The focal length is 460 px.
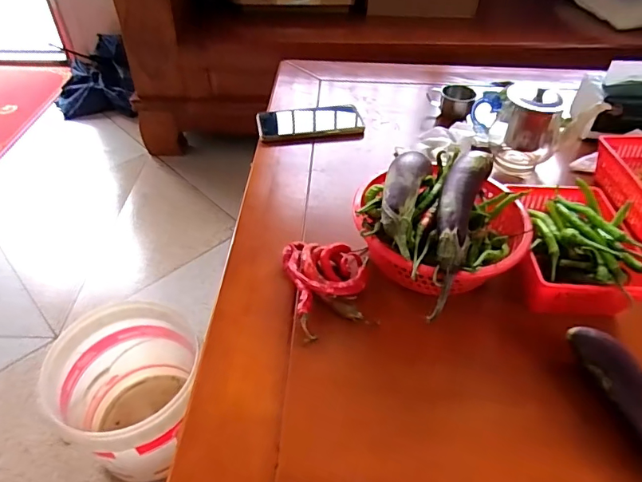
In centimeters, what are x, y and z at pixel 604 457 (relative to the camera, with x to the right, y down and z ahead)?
(22.4, 17.2, 37.4)

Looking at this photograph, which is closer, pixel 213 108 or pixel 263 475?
pixel 263 475

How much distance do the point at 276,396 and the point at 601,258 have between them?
32.9cm

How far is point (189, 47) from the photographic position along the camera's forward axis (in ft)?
4.653

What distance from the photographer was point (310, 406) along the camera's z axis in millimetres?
412

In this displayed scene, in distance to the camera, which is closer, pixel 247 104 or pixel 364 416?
pixel 364 416

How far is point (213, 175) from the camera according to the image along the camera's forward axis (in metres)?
1.693

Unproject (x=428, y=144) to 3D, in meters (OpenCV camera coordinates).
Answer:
(0.163, -0.148, 0.708)

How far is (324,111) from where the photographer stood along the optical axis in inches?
33.03

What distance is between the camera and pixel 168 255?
5.291 ft

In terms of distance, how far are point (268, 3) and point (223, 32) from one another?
0.639 ft

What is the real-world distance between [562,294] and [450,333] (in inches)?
4.42

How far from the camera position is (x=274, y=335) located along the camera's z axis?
45.9 centimetres

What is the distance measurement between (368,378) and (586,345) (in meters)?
0.195

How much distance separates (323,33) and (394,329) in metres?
1.368

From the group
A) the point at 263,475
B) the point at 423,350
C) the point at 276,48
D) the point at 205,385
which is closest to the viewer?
the point at 263,475

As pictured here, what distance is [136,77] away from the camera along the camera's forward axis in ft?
4.825

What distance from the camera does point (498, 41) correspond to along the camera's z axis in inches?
62.43

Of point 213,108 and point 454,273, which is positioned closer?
point 454,273

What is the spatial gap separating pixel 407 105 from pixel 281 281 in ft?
1.479

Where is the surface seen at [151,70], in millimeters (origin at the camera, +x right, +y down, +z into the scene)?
(-547, -547, 1464)

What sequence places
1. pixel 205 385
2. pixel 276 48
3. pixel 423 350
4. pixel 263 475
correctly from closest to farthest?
pixel 263 475, pixel 205 385, pixel 423 350, pixel 276 48

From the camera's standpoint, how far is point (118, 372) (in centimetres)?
95.4
